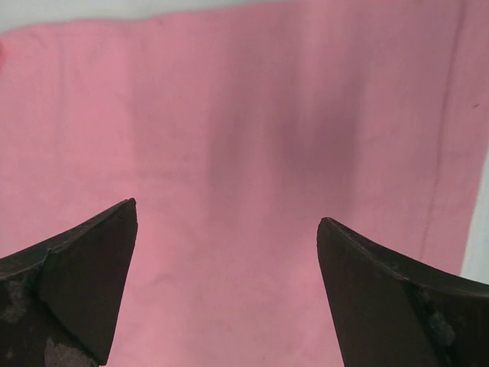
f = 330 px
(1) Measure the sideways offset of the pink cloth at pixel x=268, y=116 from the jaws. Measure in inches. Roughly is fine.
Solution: right 1 in
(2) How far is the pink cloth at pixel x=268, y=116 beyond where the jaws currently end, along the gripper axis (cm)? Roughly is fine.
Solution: 10 cm
